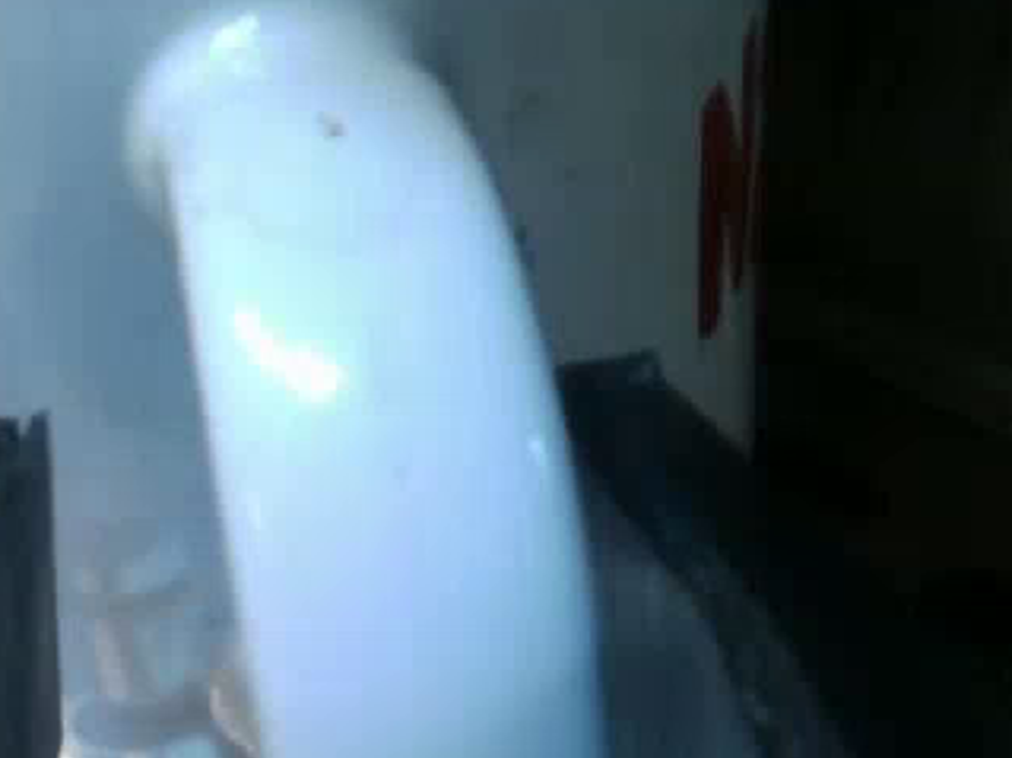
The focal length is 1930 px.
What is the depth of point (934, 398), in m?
0.184
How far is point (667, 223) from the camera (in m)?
0.136
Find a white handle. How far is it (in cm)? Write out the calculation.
Pixel: (391, 458)
Edges: (215, 457), (550, 385)
Size in the image = sqrt((550 - 215)^2 + (457 - 385)^2) = 343 px
Physical size ≈ 1.7 cm
Distance from the camera = focal length * physical size / size in the image = 1930 * 1.7 / 343 = 9.6 cm
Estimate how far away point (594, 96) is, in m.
0.123
